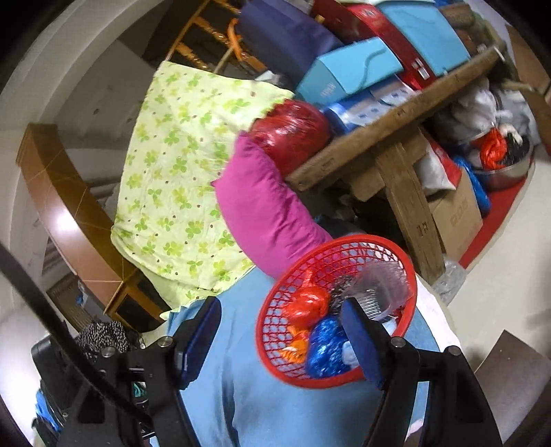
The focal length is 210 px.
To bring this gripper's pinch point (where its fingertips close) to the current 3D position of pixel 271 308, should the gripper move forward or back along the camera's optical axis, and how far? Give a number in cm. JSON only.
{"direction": "forward", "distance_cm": 20.8}

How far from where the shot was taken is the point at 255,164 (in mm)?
334

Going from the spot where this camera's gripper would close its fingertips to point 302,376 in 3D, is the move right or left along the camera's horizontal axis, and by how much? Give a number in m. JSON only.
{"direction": "right", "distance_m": 0.028}

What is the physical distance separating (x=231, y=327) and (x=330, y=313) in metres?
0.452

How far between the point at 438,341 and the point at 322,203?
38.01 inches

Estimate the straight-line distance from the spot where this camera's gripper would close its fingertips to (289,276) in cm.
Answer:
24.0

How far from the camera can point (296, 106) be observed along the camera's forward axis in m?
0.396

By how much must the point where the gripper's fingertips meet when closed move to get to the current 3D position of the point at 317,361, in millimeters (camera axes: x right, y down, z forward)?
(46, 109, 96)

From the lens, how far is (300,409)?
279 mm

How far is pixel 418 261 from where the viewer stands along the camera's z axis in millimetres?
526

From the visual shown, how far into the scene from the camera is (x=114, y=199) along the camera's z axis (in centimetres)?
339.3

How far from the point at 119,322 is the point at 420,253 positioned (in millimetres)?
1656

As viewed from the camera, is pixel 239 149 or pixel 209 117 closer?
pixel 239 149

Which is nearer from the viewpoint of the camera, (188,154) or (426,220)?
(426,220)

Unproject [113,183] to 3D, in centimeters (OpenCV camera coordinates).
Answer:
(-334.4, -118.5, 318.3)

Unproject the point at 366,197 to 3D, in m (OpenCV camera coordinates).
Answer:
(0.206, -0.106, 0.463)

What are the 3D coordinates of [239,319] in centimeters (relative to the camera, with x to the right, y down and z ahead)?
(-12.5, 24.7, 63.5)

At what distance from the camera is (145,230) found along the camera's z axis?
117.7 centimetres

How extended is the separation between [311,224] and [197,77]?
1038 mm

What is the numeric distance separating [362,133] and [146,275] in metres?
1.467

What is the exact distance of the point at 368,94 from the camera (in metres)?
0.395

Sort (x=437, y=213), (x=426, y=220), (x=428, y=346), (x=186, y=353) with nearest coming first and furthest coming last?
(x=186, y=353) < (x=428, y=346) < (x=426, y=220) < (x=437, y=213)

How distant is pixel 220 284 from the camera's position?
1086mm

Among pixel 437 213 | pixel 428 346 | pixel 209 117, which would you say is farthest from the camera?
pixel 209 117

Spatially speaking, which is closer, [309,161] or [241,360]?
[309,161]

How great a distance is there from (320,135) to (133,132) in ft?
4.264

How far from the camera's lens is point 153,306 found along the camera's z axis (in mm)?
1187
